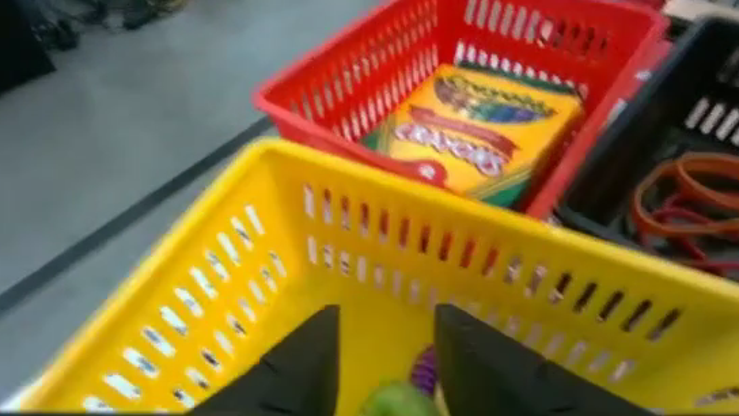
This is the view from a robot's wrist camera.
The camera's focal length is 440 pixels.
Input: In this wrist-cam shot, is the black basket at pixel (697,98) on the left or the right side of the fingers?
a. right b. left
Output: a.
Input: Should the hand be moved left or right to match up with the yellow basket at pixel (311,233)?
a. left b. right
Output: a.
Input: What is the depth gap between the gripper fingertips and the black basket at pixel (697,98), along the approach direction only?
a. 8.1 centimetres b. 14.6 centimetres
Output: b.
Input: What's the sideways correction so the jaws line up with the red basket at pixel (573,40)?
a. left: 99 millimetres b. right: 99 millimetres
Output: b.
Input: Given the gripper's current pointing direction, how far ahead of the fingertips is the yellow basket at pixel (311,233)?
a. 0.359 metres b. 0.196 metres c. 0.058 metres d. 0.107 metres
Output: c.
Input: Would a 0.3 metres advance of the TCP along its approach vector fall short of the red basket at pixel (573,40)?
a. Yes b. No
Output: b.
